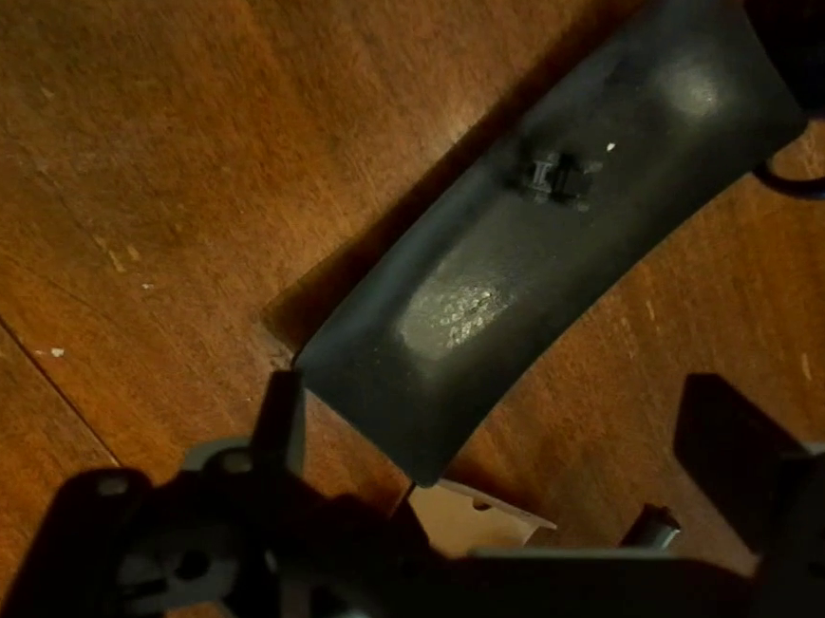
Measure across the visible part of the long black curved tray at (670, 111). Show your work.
Physical span ≈ 25.2 cm
Edges: (350, 422), (754, 36)
Span in the image = √((754 - 350)² + (422 - 36)²) = 559 px
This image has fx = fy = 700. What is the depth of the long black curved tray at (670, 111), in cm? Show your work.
Depth = focal length × physical span / span in the image = 700 × 25.2 / 559 = 31.6 cm
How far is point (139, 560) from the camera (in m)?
0.099
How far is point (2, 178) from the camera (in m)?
0.286
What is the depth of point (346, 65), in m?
0.304
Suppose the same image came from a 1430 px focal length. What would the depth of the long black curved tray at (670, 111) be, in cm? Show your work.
Depth = focal length × physical span / span in the image = 1430 × 25.2 / 559 = 64.5 cm
